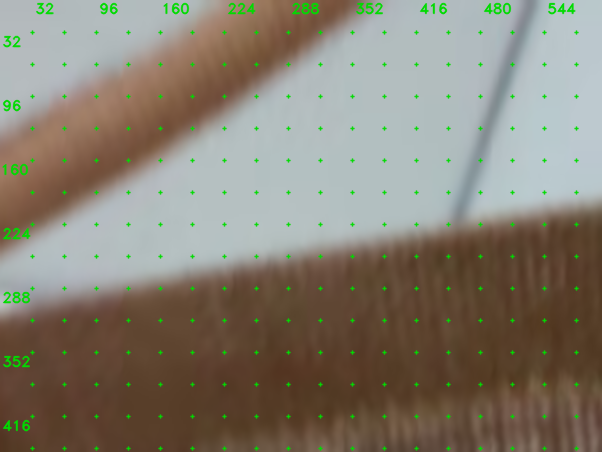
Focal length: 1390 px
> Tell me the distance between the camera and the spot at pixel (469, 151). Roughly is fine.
About 87 centimeters
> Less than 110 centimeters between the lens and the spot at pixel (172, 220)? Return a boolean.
True
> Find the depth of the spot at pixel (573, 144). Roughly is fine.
About 81 centimeters
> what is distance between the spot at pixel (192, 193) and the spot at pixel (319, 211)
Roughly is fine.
About 8 centimeters
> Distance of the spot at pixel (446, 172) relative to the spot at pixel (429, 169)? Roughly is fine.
About 1 centimeter
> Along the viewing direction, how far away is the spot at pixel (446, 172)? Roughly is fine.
About 87 centimeters
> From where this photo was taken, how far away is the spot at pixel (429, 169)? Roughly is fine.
About 87 centimeters
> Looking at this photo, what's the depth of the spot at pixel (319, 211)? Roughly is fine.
About 86 centimeters
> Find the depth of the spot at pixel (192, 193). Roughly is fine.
About 82 centimeters
